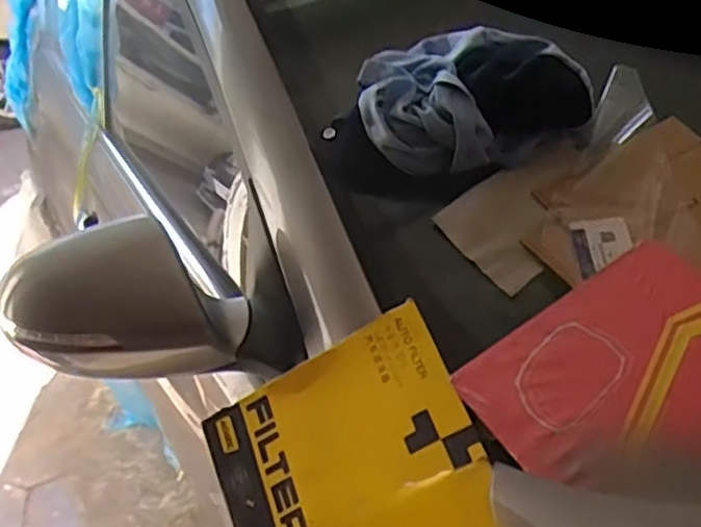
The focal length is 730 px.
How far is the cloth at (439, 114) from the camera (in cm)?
76.8
